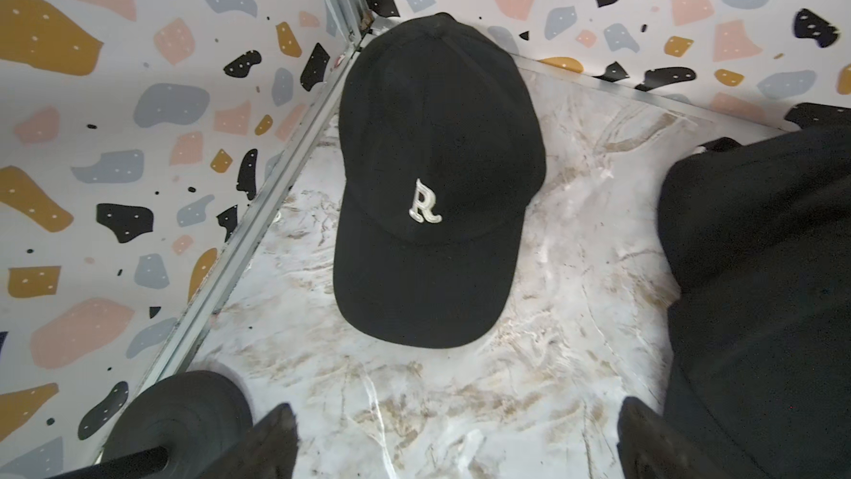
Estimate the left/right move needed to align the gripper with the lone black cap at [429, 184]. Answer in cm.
left 1.9 cm
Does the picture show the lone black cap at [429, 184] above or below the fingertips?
above
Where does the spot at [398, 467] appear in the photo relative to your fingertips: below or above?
below
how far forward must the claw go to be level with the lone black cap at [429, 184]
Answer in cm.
roughly 16.5 cm
